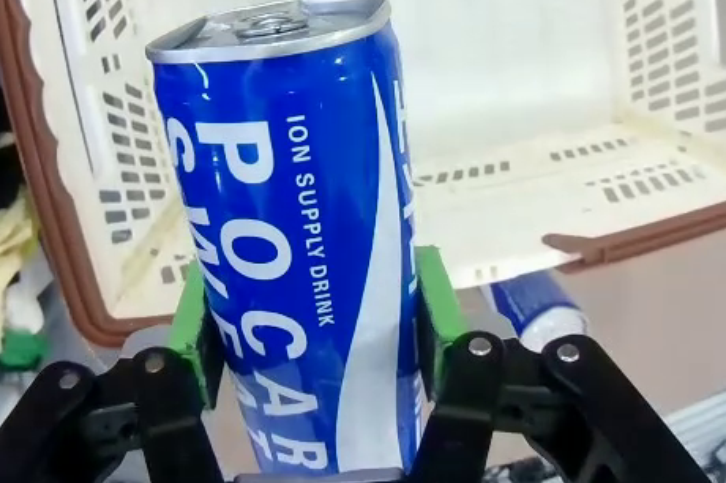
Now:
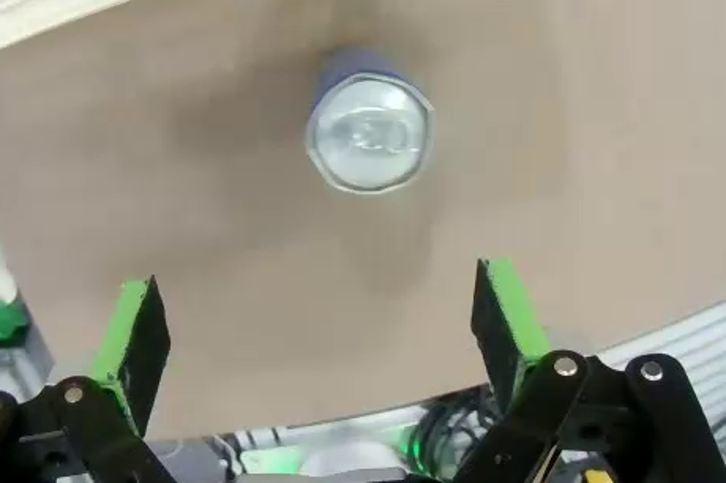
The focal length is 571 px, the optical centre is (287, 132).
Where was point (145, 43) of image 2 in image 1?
hidden
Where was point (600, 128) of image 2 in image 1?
[643, 290]
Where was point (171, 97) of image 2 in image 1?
hidden
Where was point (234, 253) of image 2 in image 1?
hidden
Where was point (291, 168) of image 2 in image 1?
hidden
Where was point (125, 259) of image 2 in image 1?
hidden
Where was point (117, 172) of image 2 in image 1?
hidden
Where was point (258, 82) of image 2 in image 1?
hidden
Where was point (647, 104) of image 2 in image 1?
[677, 273]
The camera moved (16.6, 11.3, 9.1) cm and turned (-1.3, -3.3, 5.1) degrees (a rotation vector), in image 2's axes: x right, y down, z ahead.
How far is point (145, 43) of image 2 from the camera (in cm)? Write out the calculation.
Match in image 1: hidden, so can't triangulate
Depth ≈ 36.0 cm
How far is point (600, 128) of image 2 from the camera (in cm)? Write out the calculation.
Match in image 1: (643, 290)
Lens distortion: too large to triangulate
Depth ≈ 35.5 cm
